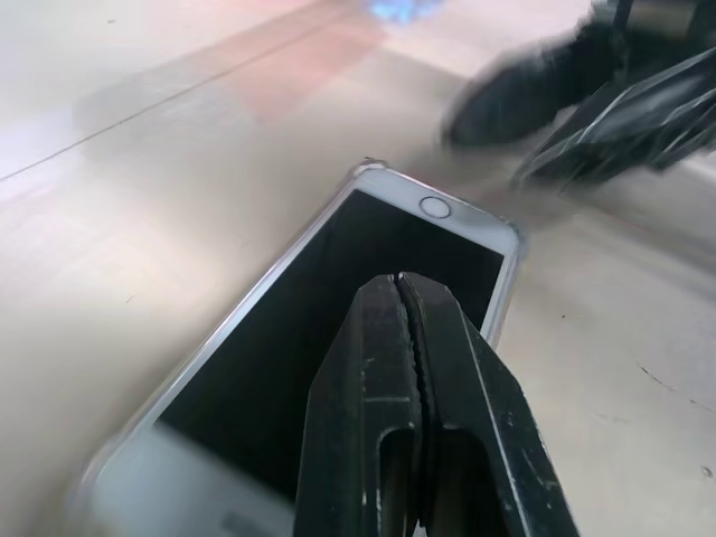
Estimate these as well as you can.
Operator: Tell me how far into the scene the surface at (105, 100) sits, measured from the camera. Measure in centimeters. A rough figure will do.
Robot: approximately 15 centimeters
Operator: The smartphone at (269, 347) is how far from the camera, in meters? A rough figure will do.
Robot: approximately 0.10 meters
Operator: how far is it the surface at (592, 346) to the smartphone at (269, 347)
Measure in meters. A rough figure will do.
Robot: approximately 0.09 meters
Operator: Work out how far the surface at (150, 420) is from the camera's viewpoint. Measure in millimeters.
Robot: approximately 85 millimeters
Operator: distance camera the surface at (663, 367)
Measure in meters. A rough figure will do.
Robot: approximately 0.12 meters
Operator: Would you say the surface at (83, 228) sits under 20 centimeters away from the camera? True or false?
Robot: true
